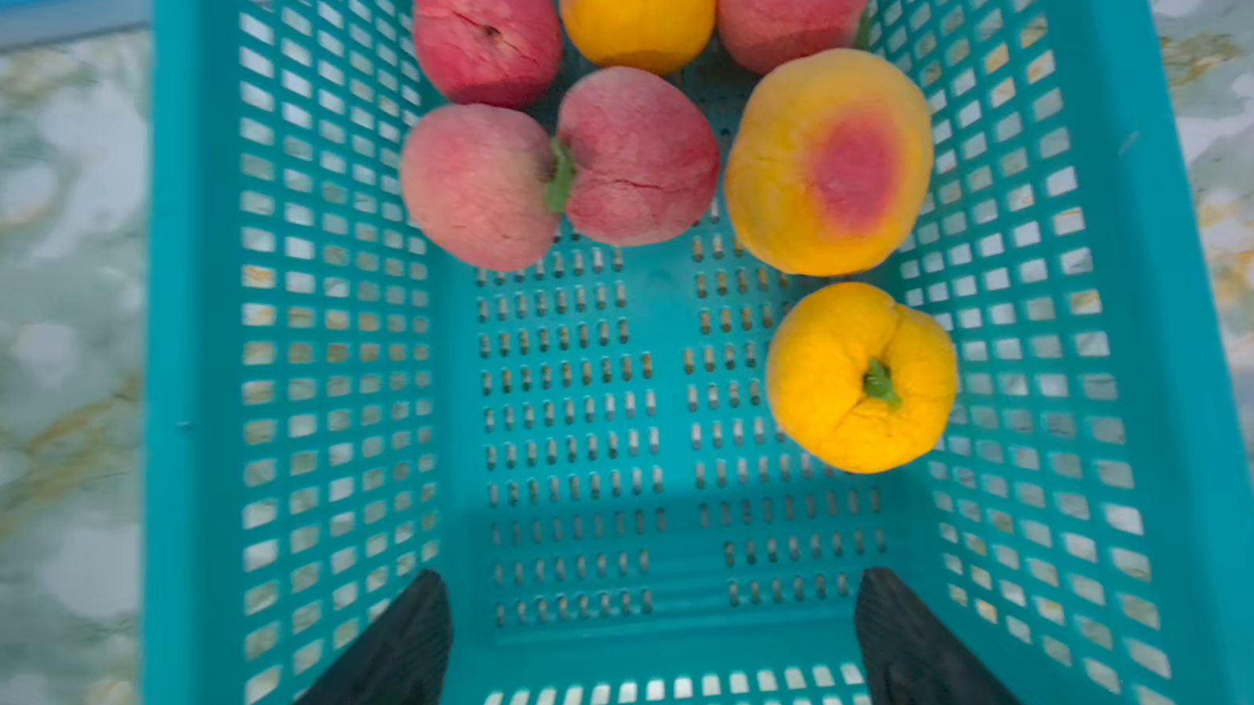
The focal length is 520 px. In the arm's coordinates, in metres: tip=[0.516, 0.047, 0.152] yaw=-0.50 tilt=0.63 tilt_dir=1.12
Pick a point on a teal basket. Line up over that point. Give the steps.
Teal basket: at (200, 330)
Spot straight below the gripper: (650, 482)
Error right in the picture ≈ -0.117 m
Error up in the picture ≈ 0.048 m
Picture right, in the arm's axes = (cos(yaw), sin(yaw)) = (cos(-0.50), sin(-0.50)) = (0.878, -0.479)
Picture up, in the arm's axes = (-sin(yaw), cos(yaw)) = (0.479, 0.878)
Move = error right · picture right + error up · picture up = -0.117 · (0.878, -0.479) + 0.048 · (0.479, 0.878) = (-0.080, 0.098) m
New position = tip + move = (0.516, 0.047) + (-0.080, 0.098) = (0.436, 0.145) m
Distance to move = √((-0.080)² + 0.098²) = 0.127 m
Lined up before the move (within 0.02 m)? 0.127 ≥ 0.02, so no
